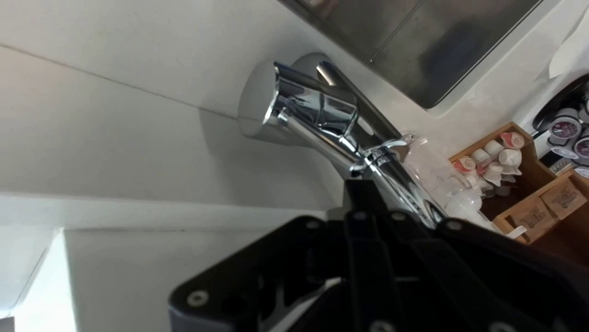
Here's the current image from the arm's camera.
How distant is pixel column 528, row 97 from pixel column 418, row 194, in millimeters? Leave out the unit. 532
How distant is pixel column 70, row 299 from pixel column 404, row 39, in millimeters? Leave out the unit. 349
How distant is pixel column 202, row 128 from pixel column 11, row 154, in millimeters? Leave out the unit. 121
Please determine whether pixel column 404, row 39 is closer to the camera than pixel column 11, row 154. no
Under 300mm from the camera, pixel column 528, row 97? no
depth from camera for pixel column 70, row 299
Answer in millimeters. Leave out the unit. 134
How far off is pixel column 418, row 194 from whoever took this picture, in millimeters? Leave out the unit. 219
